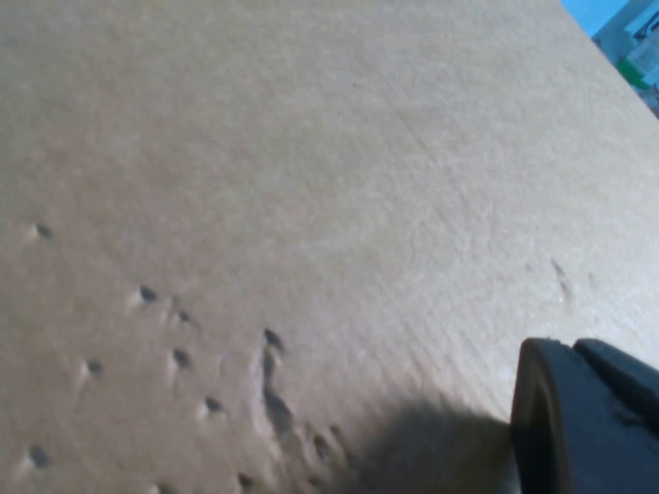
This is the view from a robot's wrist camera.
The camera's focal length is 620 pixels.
- distance from camera to point (x=144, y=197) (centimeters): 10.6
- estimated depth of point (x=266, y=407) (centimeters): 9.7
- point (x=98, y=286) distance to camera (centimeters): 9.3
- point (x=395, y=185)-to-point (x=457, y=105) depth gap (centimeters): 3.2
- farther target (point (x=70, y=220), point (x=541, y=301)): point (x=541, y=301)
- estimated 3D distance, point (x=541, y=301) to point (x=144, y=197) (centimeters): 9.3
- distance point (x=98, y=286) to point (x=457, y=105) (centimeters): 11.6
